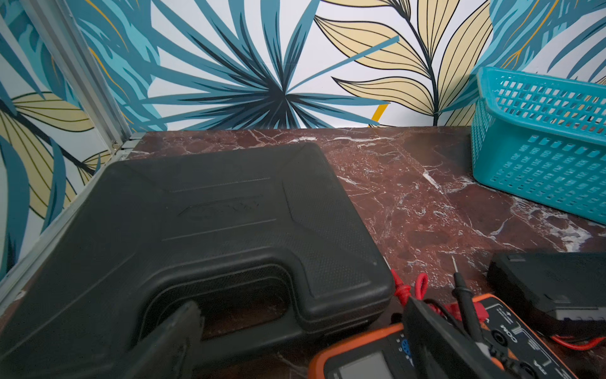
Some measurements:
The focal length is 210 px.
Say the move that gets the fingers lined up with the orange multimeter at (375, 356).
1) 4.5cm right / 5.8cm up
2) 4.5cm right / 5.8cm down
3) 4.5cm left / 5.8cm up
4) 4.5cm left / 5.8cm down
Answer:
2)
In the wrist cam view, is the basket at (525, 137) up or down from where the gripper points, and by how much?
1) 2.6cm down
2) 2.6cm up
Answer:
2)
Measure the sideways offset of the basket from the jaws.
1) 26.3cm right
2) 26.3cm left
Answer:
1)
I want to know how far the basket is from the camera.
1) 12.2cm
2) 6.0cm
3) 25.0cm
4) 51.0cm
Answer:
3)
How much more must the gripper move forward for its fingers to be level with the orange multimeter at (375, 356)?
Answer:
1.1cm
